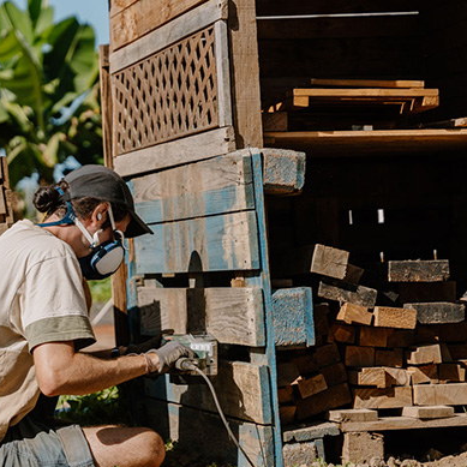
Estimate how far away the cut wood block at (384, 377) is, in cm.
537.5
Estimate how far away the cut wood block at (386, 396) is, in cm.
543.0
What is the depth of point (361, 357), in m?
5.46
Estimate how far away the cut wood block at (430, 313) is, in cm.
546.5
